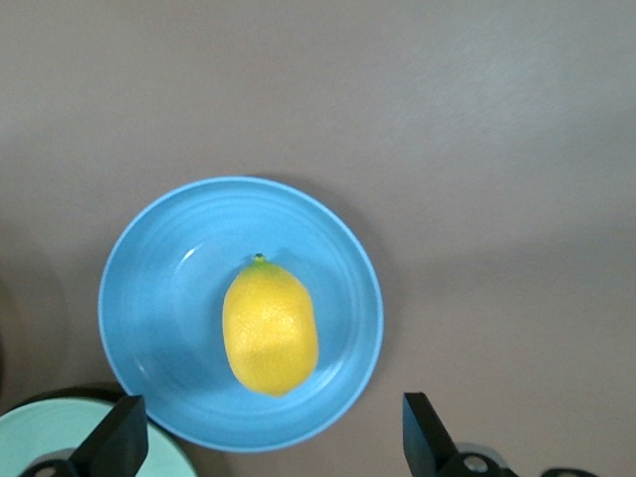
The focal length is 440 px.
For the fingers to line up with the lemon, the hand should shift 0.8 centimetres to the left.
The forward offset of the lemon from the gripper's fingertips along the gripper's axis is 9.1 centimetres.
